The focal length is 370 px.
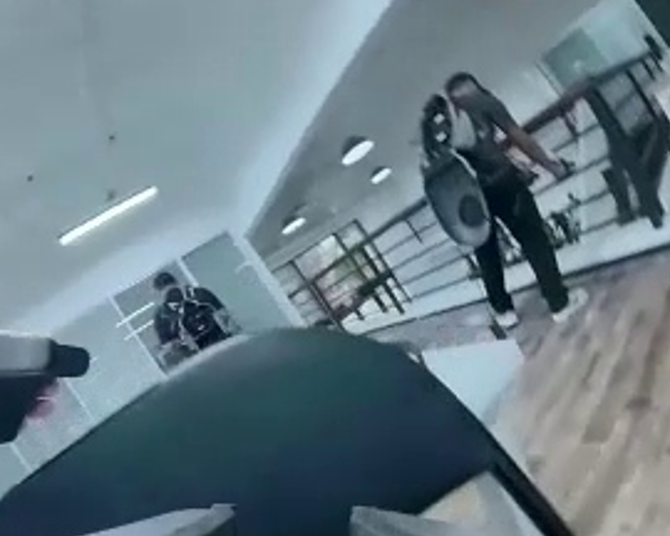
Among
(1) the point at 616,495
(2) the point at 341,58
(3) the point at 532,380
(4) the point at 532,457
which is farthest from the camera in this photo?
(2) the point at 341,58

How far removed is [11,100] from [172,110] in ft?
6.350

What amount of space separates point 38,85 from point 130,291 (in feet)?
8.901

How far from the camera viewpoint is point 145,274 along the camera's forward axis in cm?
454.1

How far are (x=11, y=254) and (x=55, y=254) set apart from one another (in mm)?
640

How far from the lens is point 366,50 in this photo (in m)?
2.717

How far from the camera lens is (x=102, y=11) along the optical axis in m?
2.389

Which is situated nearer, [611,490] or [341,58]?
[611,490]

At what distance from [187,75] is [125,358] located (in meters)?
3.472

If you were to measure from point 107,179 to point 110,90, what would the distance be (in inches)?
59.76

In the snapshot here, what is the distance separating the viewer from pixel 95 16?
7.798 ft

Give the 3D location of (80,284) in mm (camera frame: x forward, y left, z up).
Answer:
(4152, 3235, -129)

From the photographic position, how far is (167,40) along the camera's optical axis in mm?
3133

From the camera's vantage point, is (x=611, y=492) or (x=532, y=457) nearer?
(x=611, y=492)

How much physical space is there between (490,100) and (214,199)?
159.65 inches

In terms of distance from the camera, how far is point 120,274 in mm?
4402

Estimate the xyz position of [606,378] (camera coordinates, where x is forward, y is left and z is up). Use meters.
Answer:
(1.300, -1.090, -0.401)

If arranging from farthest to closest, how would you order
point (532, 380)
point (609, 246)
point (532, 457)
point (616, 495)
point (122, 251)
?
point (122, 251)
point (609, 246)
point (532, 380)
point (532, 457)
point (616, 495)

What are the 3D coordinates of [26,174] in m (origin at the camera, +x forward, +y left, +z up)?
(3.167, 3.179, 1.091)

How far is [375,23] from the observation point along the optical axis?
2.436 metres

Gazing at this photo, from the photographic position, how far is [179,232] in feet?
15.958

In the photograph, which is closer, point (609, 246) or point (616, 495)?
point (616, 495)

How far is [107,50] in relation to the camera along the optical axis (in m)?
2.758
